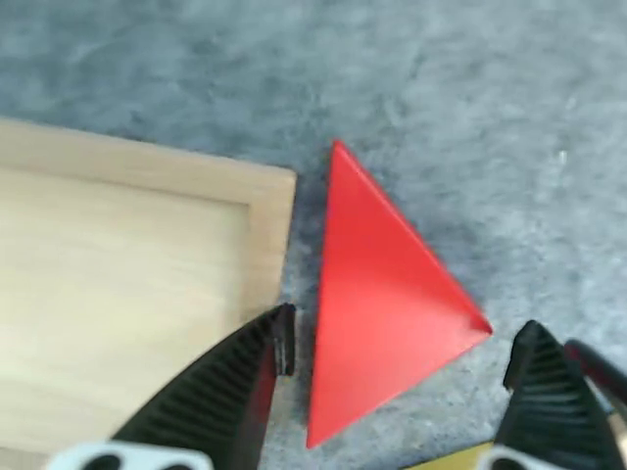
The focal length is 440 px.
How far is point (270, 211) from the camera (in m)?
0.113
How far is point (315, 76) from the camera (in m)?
0.110
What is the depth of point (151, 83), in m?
0.111
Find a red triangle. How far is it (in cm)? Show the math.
Pixel: (397, 318)
Opposite edges: (320, 294), (477, 307)
Apparent span = √((477 - 320)² + (307 - 294)²) = 158 px
True span ≈ 4.1 cm
Depth = focal length × true span / apparent span = 440 × 4.1 / 158 = 11.4 cm
